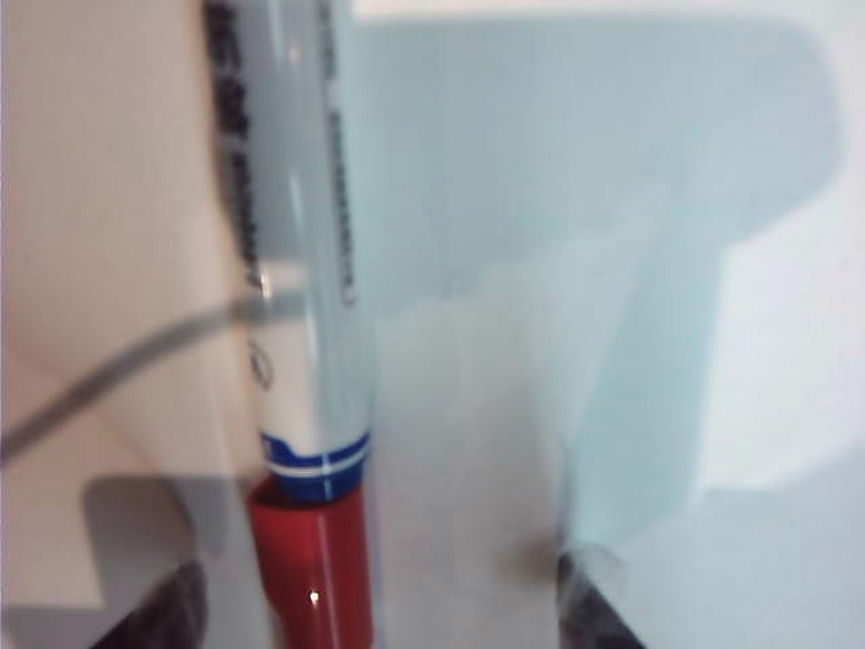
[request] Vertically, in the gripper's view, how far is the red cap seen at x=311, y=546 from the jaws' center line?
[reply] Roughly 6 millimeters up.
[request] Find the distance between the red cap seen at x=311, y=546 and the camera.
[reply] That's 91 millimeters.
